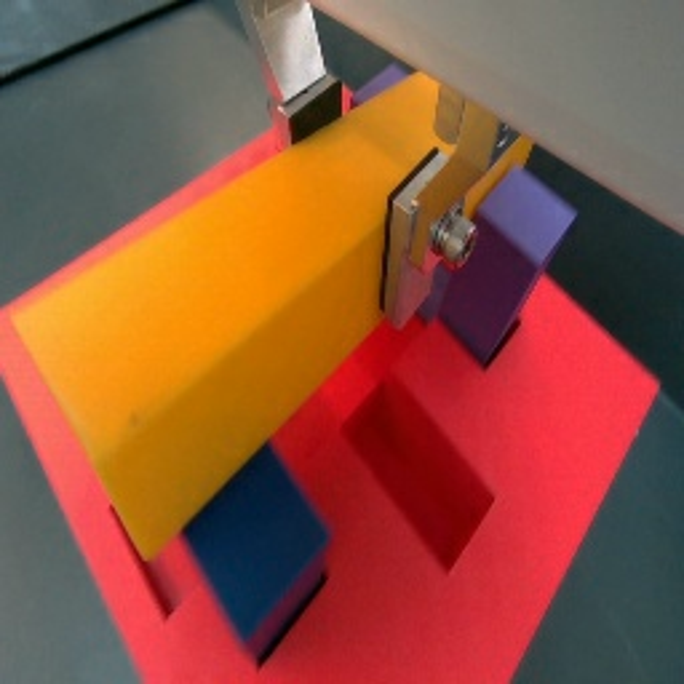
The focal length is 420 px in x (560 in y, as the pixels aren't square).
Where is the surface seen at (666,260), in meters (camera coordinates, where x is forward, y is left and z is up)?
(0.238, -0.192, 0.035)

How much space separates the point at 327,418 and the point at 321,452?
19 millimetres

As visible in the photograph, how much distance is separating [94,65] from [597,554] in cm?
45.4

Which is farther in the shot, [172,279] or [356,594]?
[356,594]

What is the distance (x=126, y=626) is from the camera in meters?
0.144

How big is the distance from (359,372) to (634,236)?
0.182 m

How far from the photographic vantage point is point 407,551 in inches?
6.41

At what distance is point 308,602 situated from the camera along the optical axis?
0.499 feet

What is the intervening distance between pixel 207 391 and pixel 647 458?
0.891ft

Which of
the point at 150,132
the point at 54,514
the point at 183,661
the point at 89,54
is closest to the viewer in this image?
the point at 183,661

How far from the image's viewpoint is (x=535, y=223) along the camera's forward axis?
0.163 metres

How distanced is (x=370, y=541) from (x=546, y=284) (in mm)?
142

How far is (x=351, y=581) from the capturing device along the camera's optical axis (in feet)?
0.514

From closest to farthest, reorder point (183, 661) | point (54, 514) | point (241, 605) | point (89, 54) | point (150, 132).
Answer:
point (241, 605) < point (183, 661) < point (54, 514) < point (150, 132) < point (89, 54)

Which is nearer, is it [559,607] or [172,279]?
[172,279]

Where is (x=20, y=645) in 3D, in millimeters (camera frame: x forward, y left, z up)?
(185, 140, -102)

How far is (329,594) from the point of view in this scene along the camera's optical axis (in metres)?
0.154

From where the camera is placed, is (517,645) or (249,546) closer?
(249,546)

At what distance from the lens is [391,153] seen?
0.127 metres

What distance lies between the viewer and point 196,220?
104 mm

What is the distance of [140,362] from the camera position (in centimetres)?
8.2

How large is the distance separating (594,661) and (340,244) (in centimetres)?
20.9

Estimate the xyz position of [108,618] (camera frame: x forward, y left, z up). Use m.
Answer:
(0.192, 0.105, -0.096)
